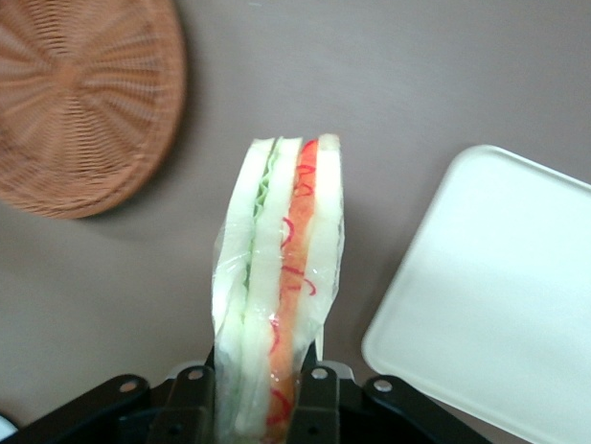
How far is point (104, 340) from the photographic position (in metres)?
0.473

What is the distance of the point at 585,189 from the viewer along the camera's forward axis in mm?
348

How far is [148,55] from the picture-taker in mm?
380

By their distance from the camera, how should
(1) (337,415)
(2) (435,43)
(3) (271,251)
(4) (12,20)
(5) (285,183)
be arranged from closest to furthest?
(1) (337,415) < (3) (271,251) < (5) (285,183) < (2) (435,43) < (4) (12,20)

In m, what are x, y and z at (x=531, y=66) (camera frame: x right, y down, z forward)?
(0.216, -0.143, 0.340)

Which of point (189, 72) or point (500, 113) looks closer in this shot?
point (500, 113)

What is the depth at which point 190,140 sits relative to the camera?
40.4 cm

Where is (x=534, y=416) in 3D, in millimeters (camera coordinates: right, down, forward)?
(257, 209, 394)

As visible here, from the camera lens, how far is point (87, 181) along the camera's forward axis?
412 mm

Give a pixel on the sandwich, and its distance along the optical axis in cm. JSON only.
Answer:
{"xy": [280, 288], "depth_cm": 14.2}

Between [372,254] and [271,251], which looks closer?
[271,251]

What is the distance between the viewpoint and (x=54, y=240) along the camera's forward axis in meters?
0.458

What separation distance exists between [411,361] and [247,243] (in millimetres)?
323

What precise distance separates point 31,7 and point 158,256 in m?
0.295

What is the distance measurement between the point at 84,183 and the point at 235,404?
376 mm

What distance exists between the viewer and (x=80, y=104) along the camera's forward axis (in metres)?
0.402

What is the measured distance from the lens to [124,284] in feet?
1.486

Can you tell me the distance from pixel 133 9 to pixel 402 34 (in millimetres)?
267
